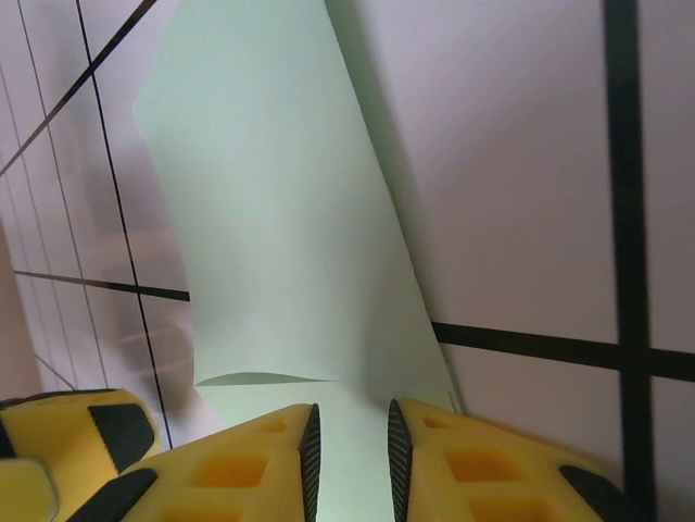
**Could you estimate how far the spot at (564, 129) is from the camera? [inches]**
approximately 2.4 in

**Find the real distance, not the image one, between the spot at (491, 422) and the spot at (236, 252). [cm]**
approximately 8.6 cm

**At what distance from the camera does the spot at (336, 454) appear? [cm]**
approximately 11.5 cm

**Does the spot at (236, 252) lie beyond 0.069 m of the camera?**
yes

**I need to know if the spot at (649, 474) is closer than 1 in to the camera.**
no

